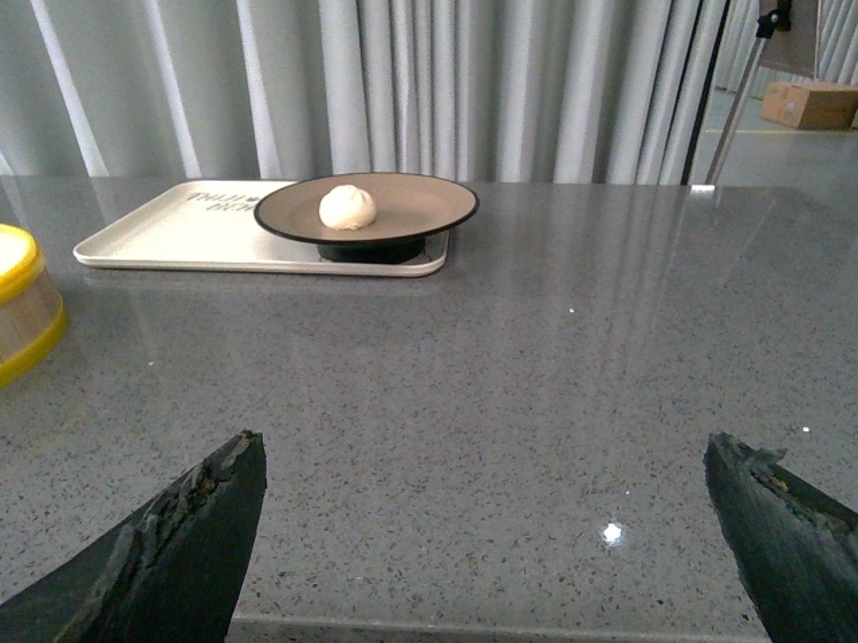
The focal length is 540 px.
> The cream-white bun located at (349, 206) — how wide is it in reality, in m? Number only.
0.057
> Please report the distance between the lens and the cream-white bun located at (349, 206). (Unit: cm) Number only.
53.2
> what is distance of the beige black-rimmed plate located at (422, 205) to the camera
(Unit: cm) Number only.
59.8
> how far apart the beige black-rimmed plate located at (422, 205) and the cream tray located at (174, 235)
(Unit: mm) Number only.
283
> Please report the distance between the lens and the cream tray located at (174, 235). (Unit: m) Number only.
0.601
